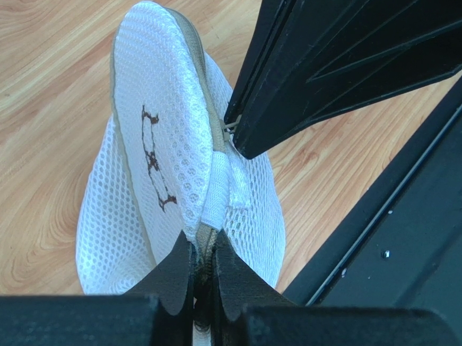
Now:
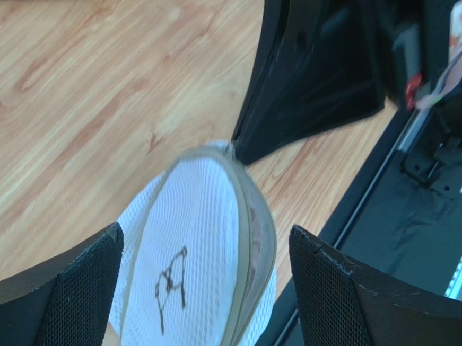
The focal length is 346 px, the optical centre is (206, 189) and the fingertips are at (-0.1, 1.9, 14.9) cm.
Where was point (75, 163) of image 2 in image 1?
[100, 68]
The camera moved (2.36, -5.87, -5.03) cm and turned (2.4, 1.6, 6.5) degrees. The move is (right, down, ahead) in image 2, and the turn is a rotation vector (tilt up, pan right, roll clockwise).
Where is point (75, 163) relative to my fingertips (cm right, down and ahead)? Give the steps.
Match in image 1: (100, 68)
Lens distortion: small
Corrected for the turn = (100, 68) rotated by (-2.4, -1.6, -6.5) degrees = (79, 96)
Disparity in y = 96 - 163 = -67 px
Pixels from centre = 96 - 189 = -93 px
Depth = (focal length * move down - pixels from centre * move ahead) / disparity = (346 * (-5.87) - (-93) * (-5.03)) / (-67) = (-2031.02 - 467.79) / (-67) = -2498.81 / (-67) = 37.3 cm
Right of the camera ~ -14.3 cm
Down from the camera ~ -2.9 cm
From the fingertips = (right, down, depth) - fingertips = (-14.3, -2.9, 37.3) - (-0.1, 1.9, 14.9) = (-14.2, -4.8, 22.4) cm
Is that point where the fingertips would close? no
